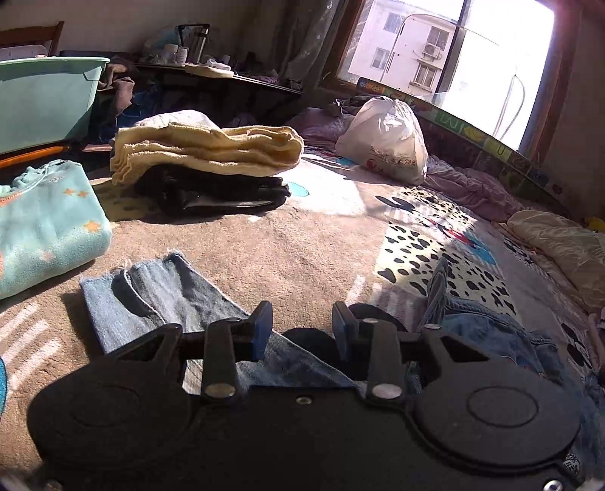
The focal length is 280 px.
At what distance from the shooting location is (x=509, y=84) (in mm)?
1195

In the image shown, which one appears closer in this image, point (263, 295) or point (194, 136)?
point (263, 295)

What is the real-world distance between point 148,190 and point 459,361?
36.8 cm

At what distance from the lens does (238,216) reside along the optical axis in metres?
0.386

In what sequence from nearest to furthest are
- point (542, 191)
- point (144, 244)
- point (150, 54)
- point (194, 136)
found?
point (144, 244)
point (194, 136)
point (150, 54)
point (542, 191)

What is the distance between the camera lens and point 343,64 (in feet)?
4.999

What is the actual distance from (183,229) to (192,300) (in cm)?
12.2

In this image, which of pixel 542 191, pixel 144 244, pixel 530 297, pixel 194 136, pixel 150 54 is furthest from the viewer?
pixel 542 191

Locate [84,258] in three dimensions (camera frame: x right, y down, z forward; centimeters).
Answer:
(-19.2, 1.3, 19.2)

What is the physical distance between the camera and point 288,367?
196 mm

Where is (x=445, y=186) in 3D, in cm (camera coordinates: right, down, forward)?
(63.4, -25.1, 112.7)

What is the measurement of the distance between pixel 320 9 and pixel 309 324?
180.8cm

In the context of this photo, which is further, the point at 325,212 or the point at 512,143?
the point at 512,143

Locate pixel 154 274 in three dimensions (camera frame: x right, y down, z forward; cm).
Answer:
(-13.9, 2.9, 23.5)

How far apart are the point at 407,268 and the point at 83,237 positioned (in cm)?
41.7

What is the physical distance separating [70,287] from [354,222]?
1.469 feet

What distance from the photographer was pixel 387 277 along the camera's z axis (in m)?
0.370

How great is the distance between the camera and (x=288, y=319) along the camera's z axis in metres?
0.249

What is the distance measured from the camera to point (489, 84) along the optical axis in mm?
1255

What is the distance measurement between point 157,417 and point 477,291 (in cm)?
49.6

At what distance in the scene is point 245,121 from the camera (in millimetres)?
1578

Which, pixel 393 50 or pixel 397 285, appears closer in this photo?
pixel 397 285

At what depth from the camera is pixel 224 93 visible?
71.59 inches
